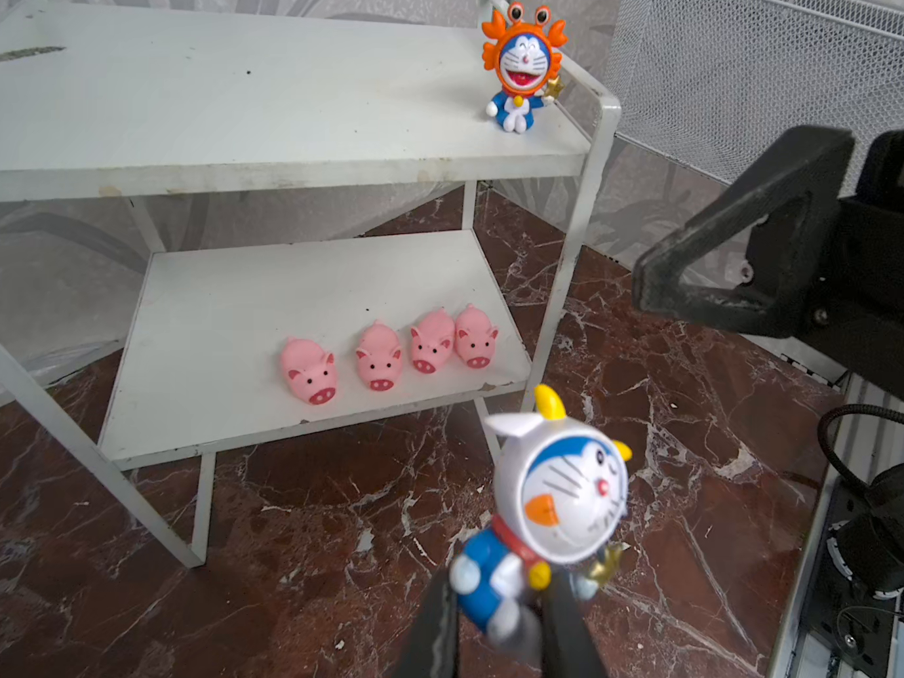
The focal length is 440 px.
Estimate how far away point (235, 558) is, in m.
0.39
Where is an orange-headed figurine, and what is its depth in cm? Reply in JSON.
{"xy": [525, 59], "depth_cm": 21.0}
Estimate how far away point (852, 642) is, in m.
0.40
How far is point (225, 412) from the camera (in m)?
0.30
